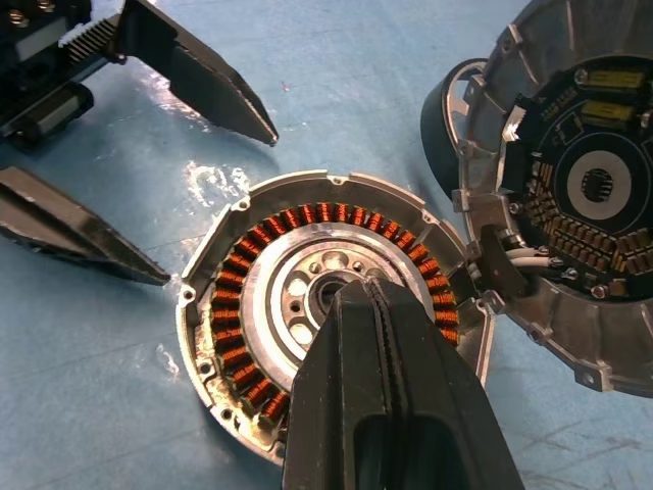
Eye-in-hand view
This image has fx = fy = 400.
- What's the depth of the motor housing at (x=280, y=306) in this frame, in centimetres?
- 11.2 cm from the camera.
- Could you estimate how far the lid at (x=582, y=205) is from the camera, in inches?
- 4.0 in.
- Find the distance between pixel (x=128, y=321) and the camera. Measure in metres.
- Approximately 0.139 m.
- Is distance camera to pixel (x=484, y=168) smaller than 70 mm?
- No
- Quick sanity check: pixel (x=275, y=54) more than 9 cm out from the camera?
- Yes
